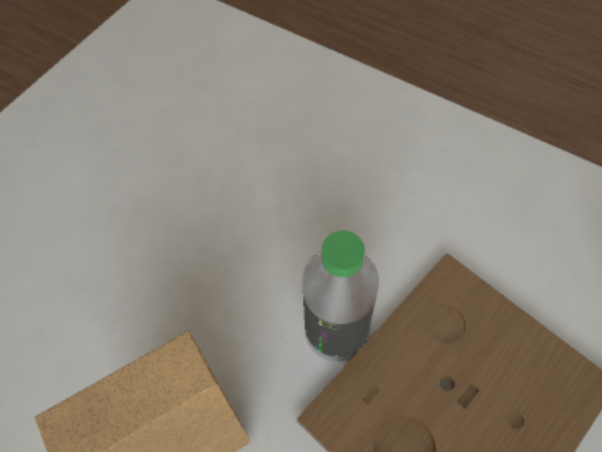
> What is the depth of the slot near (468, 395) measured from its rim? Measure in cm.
0.6
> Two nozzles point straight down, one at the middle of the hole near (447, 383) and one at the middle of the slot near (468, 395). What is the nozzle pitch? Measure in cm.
2.0
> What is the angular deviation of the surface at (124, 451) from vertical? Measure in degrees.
0
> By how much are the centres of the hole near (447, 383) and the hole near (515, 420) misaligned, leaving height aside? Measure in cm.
6.3
